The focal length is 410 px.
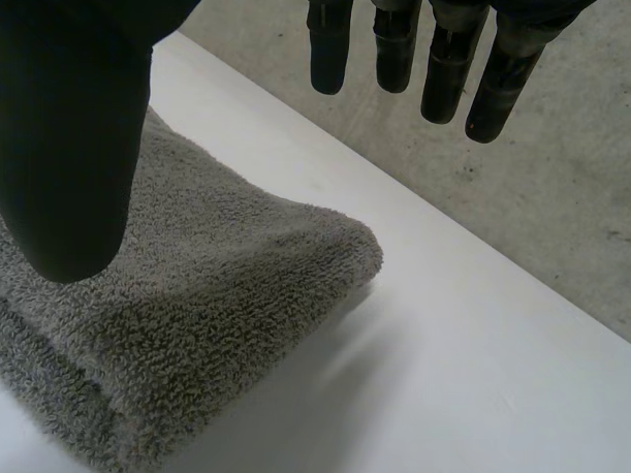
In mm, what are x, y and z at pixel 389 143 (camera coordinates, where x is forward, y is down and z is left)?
(676, -156, -124)

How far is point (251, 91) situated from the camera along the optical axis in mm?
719

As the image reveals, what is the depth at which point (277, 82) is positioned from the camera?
0.763 meters

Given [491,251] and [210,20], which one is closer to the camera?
[491,251]

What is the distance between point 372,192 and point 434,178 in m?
0.139

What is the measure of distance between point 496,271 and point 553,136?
20.4 cm

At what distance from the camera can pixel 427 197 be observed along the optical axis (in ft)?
2.164

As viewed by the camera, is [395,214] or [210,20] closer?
[395,214]

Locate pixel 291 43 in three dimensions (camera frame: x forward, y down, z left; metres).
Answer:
(0.734, -0.351, 0.043)

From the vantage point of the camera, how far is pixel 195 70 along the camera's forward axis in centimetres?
64.9

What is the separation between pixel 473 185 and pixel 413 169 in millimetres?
97

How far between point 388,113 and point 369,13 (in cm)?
16.3

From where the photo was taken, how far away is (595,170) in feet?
1.768

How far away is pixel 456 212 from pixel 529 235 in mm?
108

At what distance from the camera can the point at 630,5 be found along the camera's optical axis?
48.9cm

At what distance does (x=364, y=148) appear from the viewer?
27.53 inches

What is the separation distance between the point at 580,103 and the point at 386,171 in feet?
0.938

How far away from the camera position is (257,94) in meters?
0.718

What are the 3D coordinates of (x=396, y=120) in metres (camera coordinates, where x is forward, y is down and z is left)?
(0.664, -0.190, -0.132)

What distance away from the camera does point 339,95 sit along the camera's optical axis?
27.72 inches
